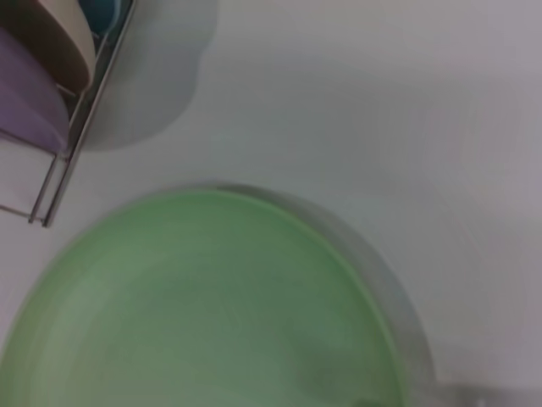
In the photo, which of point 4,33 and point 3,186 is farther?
point 3,186

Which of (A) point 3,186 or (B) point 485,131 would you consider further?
(A) point 3,186

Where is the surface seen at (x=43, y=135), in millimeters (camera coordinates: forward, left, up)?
(260, 117, 35)

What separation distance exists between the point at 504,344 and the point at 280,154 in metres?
0.126

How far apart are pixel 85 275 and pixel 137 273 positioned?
0.090 ft

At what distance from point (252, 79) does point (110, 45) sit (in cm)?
9.2

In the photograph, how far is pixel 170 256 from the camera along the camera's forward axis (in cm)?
24.7

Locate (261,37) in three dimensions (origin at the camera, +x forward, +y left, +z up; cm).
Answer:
(27.2, 0.8, 8.8)

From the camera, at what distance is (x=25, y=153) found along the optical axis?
306 mm

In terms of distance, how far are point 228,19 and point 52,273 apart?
162 mm

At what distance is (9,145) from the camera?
31.3 cm

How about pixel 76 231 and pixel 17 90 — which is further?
pixel 76 231

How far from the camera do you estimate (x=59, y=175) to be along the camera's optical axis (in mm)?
292

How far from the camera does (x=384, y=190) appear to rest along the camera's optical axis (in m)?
0.227

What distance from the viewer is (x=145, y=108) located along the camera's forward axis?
0.286 metres

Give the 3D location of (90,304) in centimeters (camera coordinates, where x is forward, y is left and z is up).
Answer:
(25.4, 9.2, -4.9)

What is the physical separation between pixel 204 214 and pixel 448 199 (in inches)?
4.31

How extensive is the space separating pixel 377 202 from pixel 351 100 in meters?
0.052

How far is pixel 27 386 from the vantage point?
25.1 centimetres

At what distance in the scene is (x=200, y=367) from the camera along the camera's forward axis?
0.232 metres

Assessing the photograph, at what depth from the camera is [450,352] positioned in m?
0.201
